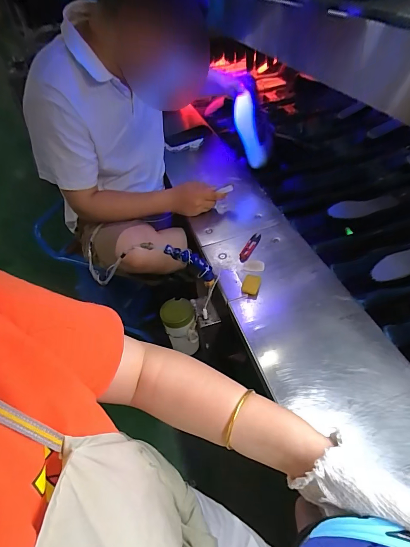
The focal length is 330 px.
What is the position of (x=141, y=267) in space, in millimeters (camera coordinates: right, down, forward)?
(-164, -13, 841)

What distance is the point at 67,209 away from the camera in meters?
1.110

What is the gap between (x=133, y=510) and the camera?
0.691 feet

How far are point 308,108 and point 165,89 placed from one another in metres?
0.657

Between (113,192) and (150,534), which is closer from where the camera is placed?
(150,534)

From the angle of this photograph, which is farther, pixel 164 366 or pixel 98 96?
pixel 98 96

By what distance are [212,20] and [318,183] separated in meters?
0.553

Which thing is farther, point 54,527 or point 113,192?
point 113,192

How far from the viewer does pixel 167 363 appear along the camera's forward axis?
13.40 inches

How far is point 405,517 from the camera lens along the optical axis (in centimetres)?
22.7

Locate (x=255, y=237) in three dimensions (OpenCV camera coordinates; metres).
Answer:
(0.125, -0.087, 0.831)

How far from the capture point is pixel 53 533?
0.156m

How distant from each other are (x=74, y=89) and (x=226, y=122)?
809 mm

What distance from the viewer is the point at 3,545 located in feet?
0.449

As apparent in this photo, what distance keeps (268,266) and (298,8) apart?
0.692 m

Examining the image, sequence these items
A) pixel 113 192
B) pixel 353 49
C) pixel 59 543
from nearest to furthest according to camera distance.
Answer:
pixel 59 543, pixel 113 192, pixel 353 49

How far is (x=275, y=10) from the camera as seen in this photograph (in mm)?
896

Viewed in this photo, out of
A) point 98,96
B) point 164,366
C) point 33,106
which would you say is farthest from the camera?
point 98,96

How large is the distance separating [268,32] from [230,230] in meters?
0.628

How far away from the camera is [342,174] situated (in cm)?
110.3

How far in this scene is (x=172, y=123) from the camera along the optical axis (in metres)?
1.449

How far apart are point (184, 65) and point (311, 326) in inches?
34.87

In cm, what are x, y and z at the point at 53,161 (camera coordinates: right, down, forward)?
(-37.0, -27.1, 80.2)
